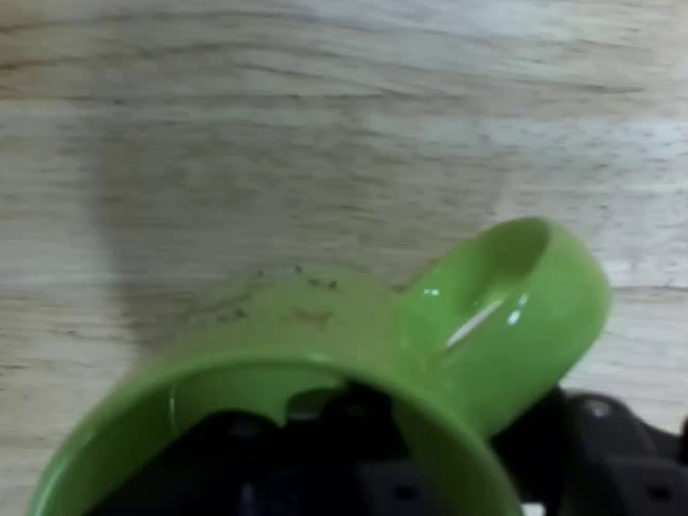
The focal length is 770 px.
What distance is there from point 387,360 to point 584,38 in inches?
4.37

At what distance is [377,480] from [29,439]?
0.527 feet

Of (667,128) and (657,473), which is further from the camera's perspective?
(667,128)

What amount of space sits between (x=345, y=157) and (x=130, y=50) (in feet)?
0.203

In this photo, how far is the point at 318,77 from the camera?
0.199 metres

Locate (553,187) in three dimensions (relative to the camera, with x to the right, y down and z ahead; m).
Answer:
(0.055, -0.018, 0.207)

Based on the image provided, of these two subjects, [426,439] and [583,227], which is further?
[583,227]

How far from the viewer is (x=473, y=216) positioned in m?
0.209

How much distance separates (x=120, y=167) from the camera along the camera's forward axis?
20.4 centimetres

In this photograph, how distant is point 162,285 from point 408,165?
7.5 centimetres

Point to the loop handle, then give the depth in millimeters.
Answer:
(548, 309), 145 millimeters

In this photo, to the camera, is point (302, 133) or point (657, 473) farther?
point (302, 133)

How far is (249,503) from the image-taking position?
11.5cm

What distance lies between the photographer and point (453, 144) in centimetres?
20.4

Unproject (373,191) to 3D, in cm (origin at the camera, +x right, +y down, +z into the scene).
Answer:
(0.8, -1.8, 20.6)

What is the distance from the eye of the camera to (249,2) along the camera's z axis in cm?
19.4

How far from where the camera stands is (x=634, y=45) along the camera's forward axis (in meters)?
0.199

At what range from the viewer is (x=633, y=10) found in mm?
197
